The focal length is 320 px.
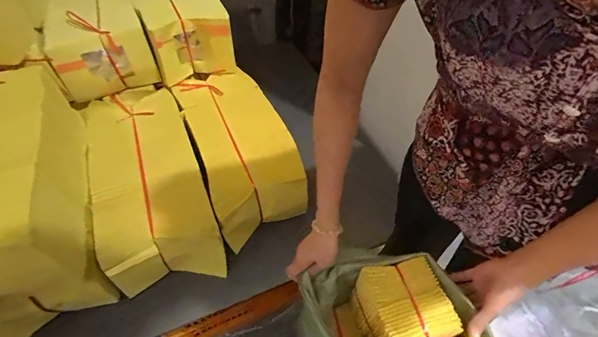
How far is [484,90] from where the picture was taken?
31.0 centimetres

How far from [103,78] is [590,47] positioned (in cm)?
100.3

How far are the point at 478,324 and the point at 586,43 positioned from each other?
41.8cm

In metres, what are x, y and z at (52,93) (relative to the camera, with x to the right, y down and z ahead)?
(-0.641, -0.194, 0.822)

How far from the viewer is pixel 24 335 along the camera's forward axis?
2.056 ft

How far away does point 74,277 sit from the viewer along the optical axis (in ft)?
1.861

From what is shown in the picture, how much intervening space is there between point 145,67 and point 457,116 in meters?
0.827

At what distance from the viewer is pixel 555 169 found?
421mm

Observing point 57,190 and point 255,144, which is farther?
point 255,144

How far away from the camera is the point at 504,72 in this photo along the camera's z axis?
26.4 cm

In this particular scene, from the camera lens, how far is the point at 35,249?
0.479 meters

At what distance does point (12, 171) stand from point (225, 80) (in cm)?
54.0

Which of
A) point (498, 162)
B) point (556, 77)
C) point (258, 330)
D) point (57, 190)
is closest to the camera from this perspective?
point (556, 77)

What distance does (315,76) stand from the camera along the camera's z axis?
110.4cm

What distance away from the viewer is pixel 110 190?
0.712m

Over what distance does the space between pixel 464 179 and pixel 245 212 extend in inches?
18.02

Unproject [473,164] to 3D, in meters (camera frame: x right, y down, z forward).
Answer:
(0.272, -0.006, 0.493)

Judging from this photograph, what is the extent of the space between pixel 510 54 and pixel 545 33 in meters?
0.026

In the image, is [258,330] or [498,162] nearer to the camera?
[498,162]

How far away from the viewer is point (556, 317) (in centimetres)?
108.6

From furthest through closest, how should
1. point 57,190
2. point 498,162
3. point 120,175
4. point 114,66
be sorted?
point 114,66 > point 120,175 > point 57,190 > point 498,162

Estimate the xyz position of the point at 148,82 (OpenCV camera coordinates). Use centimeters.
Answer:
(-45.2, -25.8, 95.2)

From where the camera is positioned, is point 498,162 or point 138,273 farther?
point 138,273
